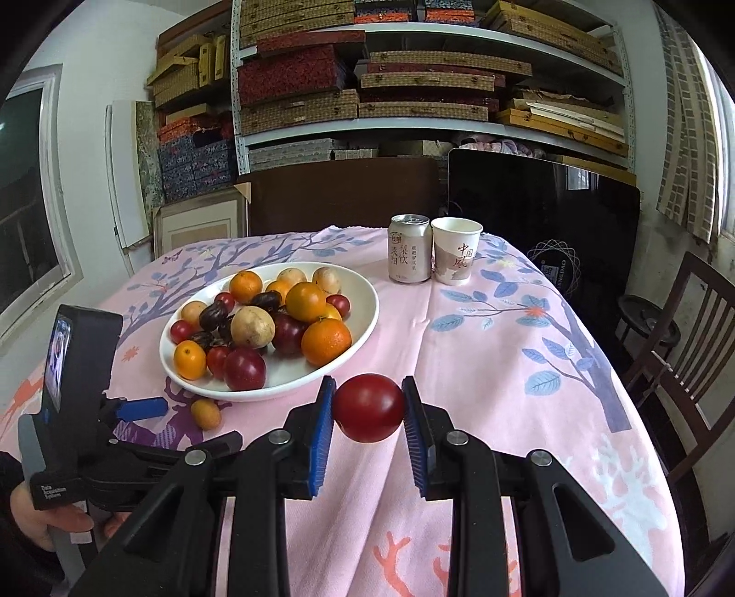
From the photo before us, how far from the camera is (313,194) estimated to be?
112.1cm

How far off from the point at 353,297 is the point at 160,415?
0.259 metres

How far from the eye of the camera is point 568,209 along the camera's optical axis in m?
0.898

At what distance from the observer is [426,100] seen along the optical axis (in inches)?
36.50

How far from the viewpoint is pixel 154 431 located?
0.193m

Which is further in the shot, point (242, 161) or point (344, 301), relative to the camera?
point (242, 161)

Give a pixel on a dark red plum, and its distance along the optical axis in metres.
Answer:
(369, 408), 0.103 metres

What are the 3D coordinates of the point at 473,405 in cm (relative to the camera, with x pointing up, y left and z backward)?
(-7.6, -8.5, -21.2)

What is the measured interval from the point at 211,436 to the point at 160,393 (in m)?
0.094

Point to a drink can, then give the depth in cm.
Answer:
(410, 248), 37.7 cm

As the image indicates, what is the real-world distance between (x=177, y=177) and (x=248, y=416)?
162.6cm

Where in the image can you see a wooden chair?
(680, 368)

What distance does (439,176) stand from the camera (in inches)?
40.51

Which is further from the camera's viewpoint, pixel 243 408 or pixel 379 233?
pixel 379 233

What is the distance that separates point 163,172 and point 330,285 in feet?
5.306

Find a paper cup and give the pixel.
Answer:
[456, 250]

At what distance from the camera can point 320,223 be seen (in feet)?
3.835

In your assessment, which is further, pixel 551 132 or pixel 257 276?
pixel 551 132

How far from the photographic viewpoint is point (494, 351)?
261mm

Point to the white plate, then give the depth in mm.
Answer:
[363,303], 324 mm

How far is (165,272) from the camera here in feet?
1.686

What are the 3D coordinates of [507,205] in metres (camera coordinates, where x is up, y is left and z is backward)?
(0.419, -0.537, -0.951)
